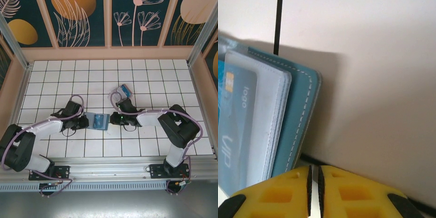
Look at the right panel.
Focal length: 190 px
shift to point the fingers at the teal cover at (298, 119): 8 mm to the left, 29 mm up
depth to the teal cover at (298, 119): 85 mm
